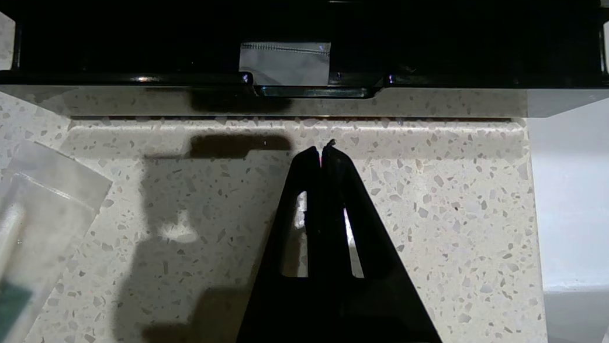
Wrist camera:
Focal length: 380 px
- Tell me the distance from the viewpoint to the surface at (48, 130). No need to be exact. Spell it out.
- seventeen centimetres
- Work out how far the cream speckled stone counter at (440, 209) is from the camera's viewpoint. No need to be exact. Spell it out.
- eighteen centimetres
- depth of the surface at (30, 214)
No need to be exact. Spell it out.
- sixteen centimetres
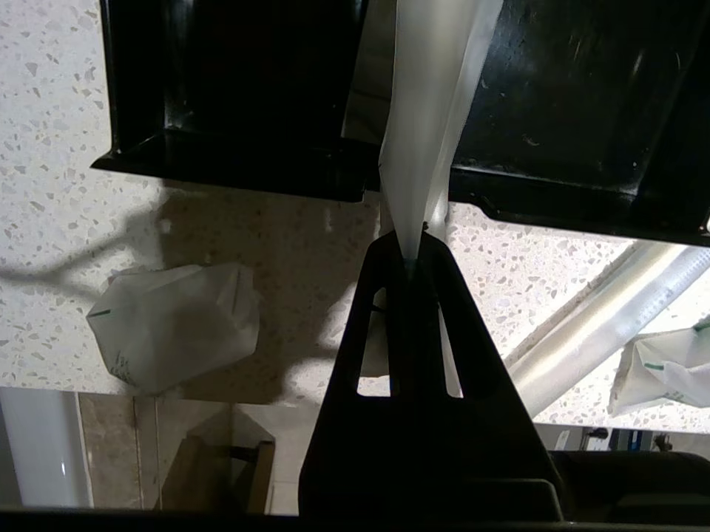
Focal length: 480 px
- Tell me the distance from the viewpoint to the surface at (216, 330). No need to be exact. Spell it out.
- twenty centimetres
- Work out how far the desk at (4, 185) is from the camera's viewpoint. No need to be exact. Spell it out.
- twenty centimetres
- depth of the crumpled pouch at (178, 321)
No need to be exact. Spell it out.
- nineteen centimetres
